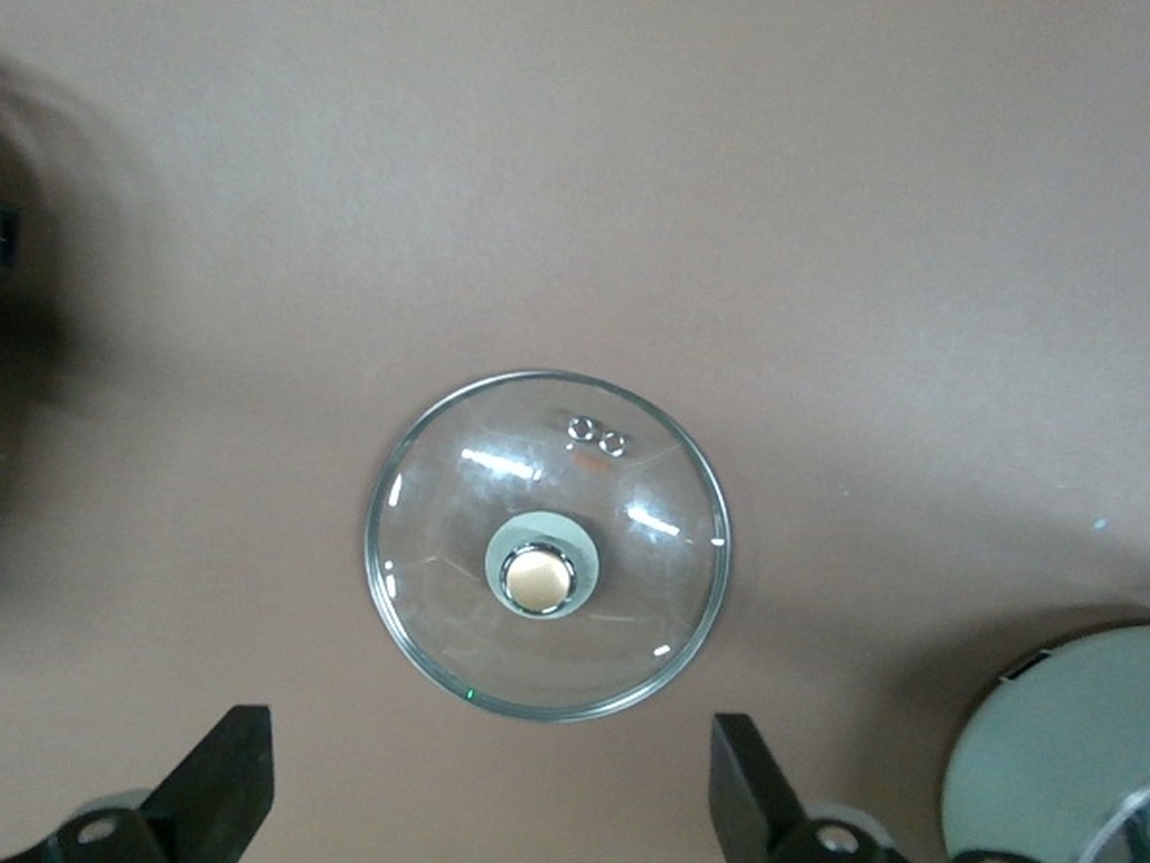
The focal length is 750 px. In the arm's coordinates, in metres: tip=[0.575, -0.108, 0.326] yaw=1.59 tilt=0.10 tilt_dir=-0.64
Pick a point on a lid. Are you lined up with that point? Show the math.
Lid: at (548, 528)
Spot straight below the gripper: (555, 481)
Gap right in the picture ≈ -0.003 m
Gap up in the picture ≈ -0.025 m
Picture right, in the arm's axes = (cos(yaw), sin(yaw)) = (cos(1.59), sin(1.59)) = (-0.019, 1.000)
Picture up, in the arm's axes = (-sin(yaw), cos(yaw)) = (-1.000, -0.019)
Move = gap right × picture right + gap up × picture up = -0.003 × (-0.019, 1.000) + (-0.025) × (-1.000, -0.019) = (0.025, -0.003) m
Target = tip + move = (0.575, -0.108) + (0.025, -0.003) = (0.600, -0.111) m
Length of the move = √(0.025² + (-0.003)²) = 0.025 m
Lined up (within 0.02 m)? 0.025 ≥ 0.02, so no
